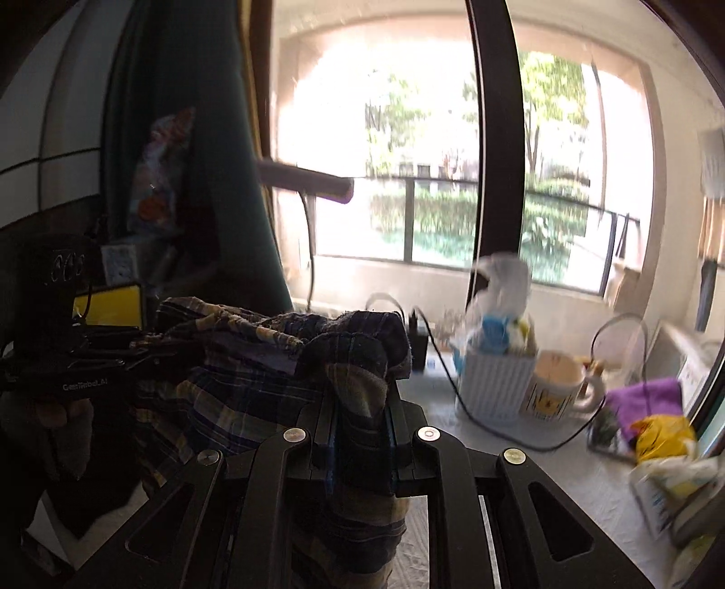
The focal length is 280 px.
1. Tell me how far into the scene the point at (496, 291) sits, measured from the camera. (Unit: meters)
0.385 meters.
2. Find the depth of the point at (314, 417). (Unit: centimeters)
8.9 centimeters.
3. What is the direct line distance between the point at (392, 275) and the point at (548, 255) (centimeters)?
113.6 centimeters.
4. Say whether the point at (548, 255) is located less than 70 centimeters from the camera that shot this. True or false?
False.
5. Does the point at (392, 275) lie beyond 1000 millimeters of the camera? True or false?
True.
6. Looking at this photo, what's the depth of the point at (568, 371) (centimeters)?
32.0 centimeters.
